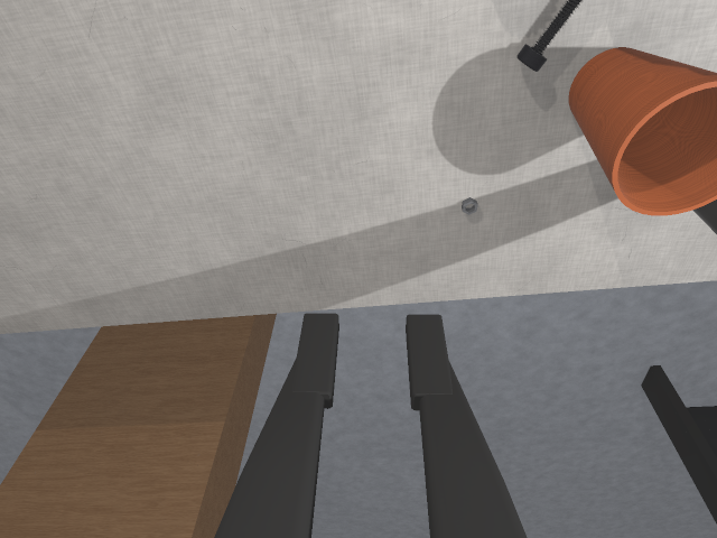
How far apart are the fingertips and the cup (millimeters)? No need to be exact. Just the number.
286
In this picture, the bolt is left of the gripper or right?
right
Relative to the hand, does the nut fall on the left or right?
right
Relative to my gripper, is the spot at (398, 261) on the left or the right?
right
Does aligning the hand with the spot at (35, 19) involve moving right?
No
Say whether the spot at (522, 170) is less than 130 mm from the pincer tips.
No
What is the depth gap between the gripper fingertips and the bolt, along the approach direction only (millimeters)? No need to be exact. Just the number.
242
